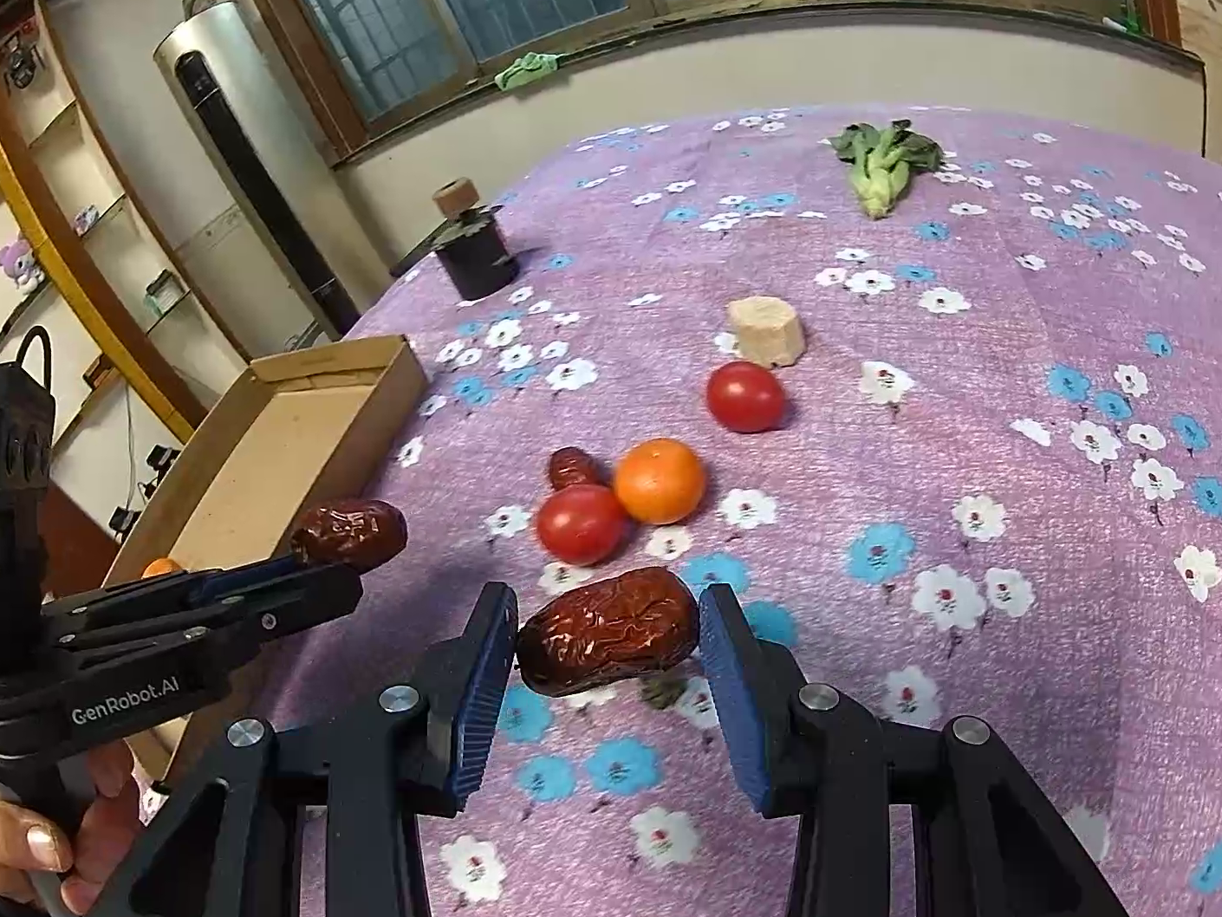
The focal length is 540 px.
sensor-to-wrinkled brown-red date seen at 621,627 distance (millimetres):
114
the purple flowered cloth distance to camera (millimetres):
150
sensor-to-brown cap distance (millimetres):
363
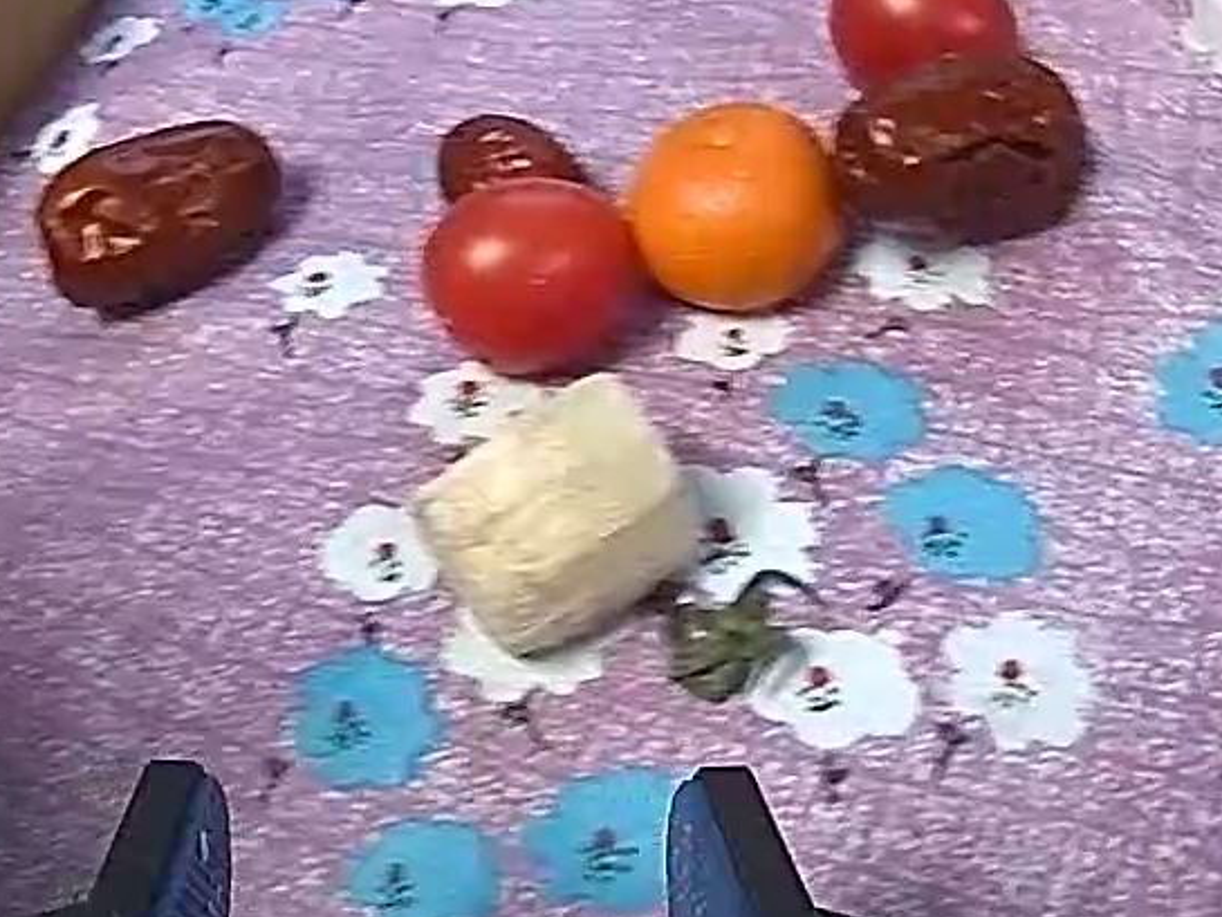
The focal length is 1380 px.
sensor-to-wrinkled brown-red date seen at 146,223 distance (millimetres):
244
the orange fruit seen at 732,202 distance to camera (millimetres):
200
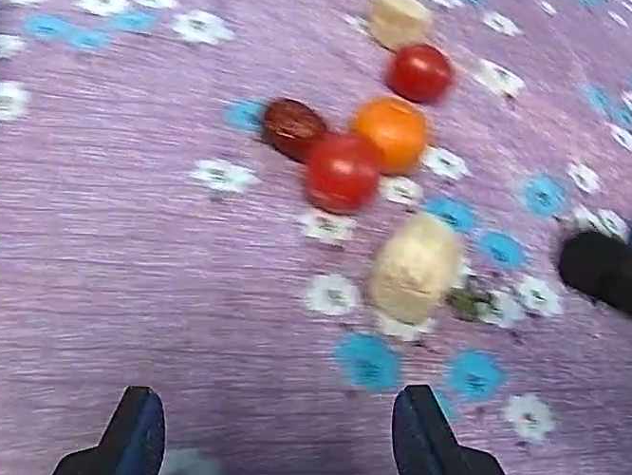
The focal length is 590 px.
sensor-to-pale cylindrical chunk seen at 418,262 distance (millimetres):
190
